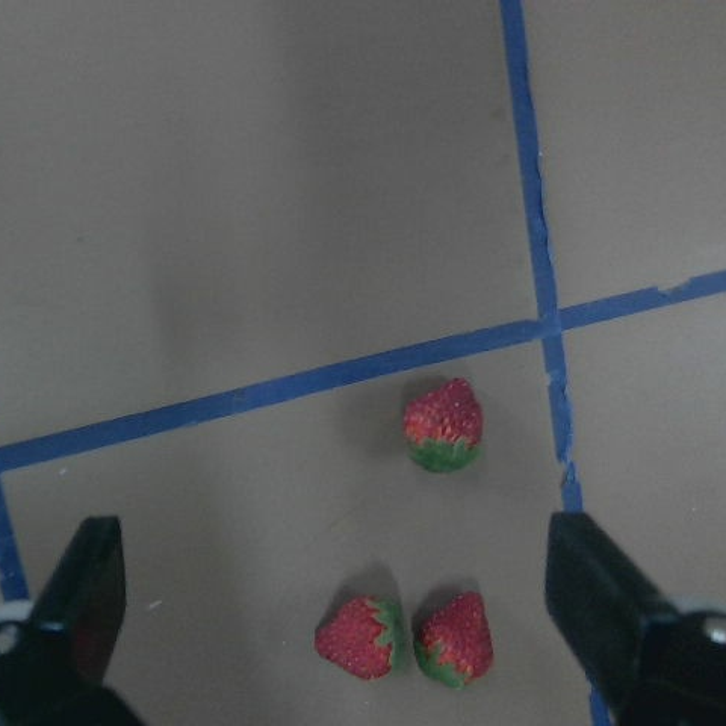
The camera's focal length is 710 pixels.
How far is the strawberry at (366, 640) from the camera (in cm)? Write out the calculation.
Actual size ≈ 3.3 cm
Edge pixels: (339, 666), (400, 609)
Size in the image = √((400 - 339)² + (666 - 609)²) = 83 px
Depth = focal length × actual size / size in the image = 710 × 3.3 / 83 = 28.2 cm
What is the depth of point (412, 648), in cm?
31.2
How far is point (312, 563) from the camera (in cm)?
29.8
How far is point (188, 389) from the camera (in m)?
0.28
